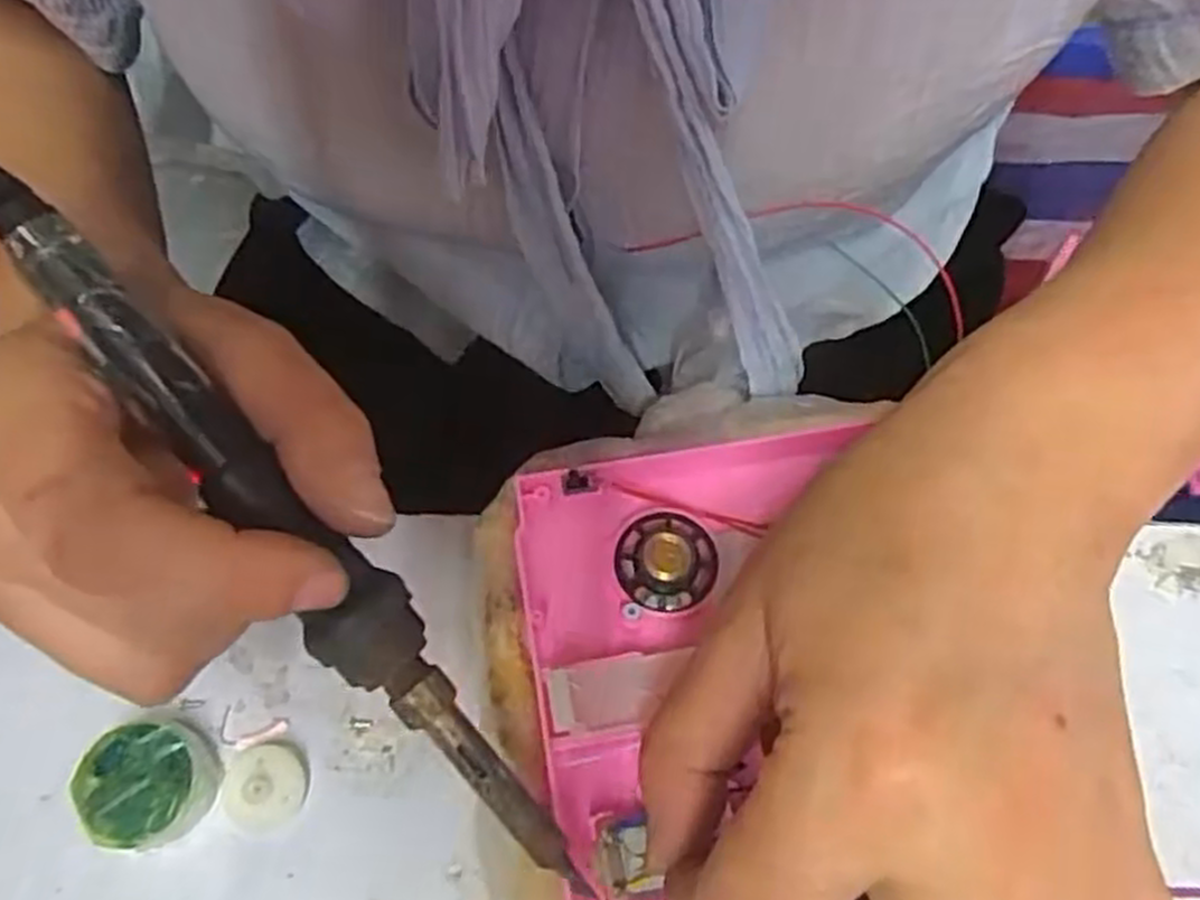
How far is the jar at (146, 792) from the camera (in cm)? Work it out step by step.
Edge pixels: (69, 781), (220, 781)
Physical span ~ 4.2 cm
Span in pixels = 220 - 69 = 151 px
Focal length ~ 880 px
Depth = focal length * physical span / span in pixels = 880 * 4.2 / 151 = 24.5 cm
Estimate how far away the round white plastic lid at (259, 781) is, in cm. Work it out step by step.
Edge pixels: (263, 743), (263, 833)
Physical span ~ 2.6 cm
Span in pixels = 833 - 743 = 90 px
Depth = focal length * physical span / span in pixels = 880 * 2.6 / 90 = 25.4 cm
